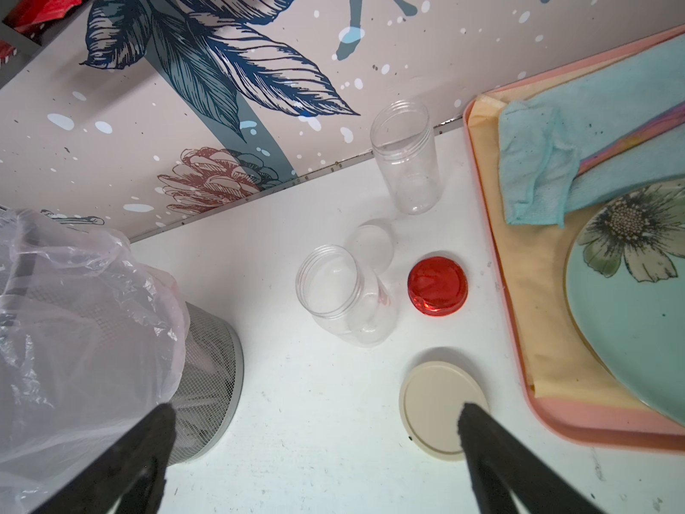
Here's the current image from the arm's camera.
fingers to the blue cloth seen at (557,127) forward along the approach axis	0.280 meters
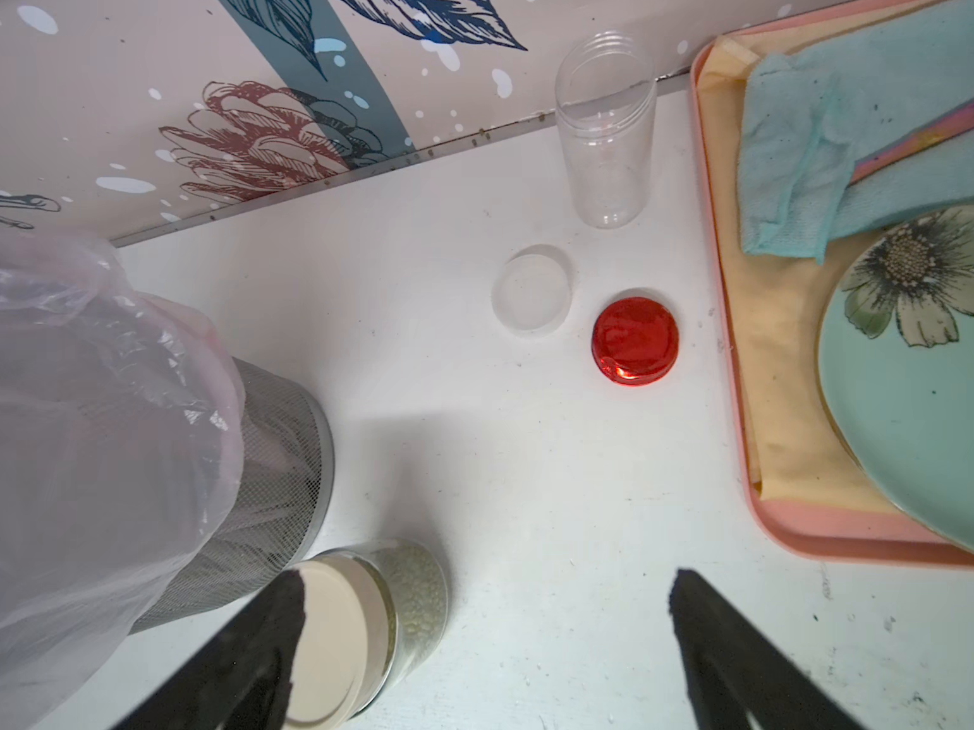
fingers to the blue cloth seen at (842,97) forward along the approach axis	0.291 meters
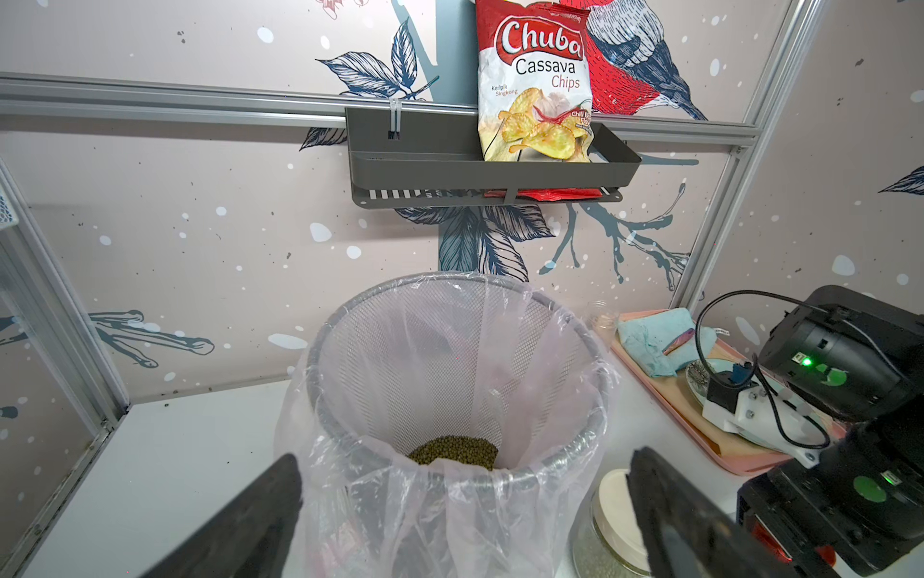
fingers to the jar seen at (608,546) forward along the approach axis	0.104 meters
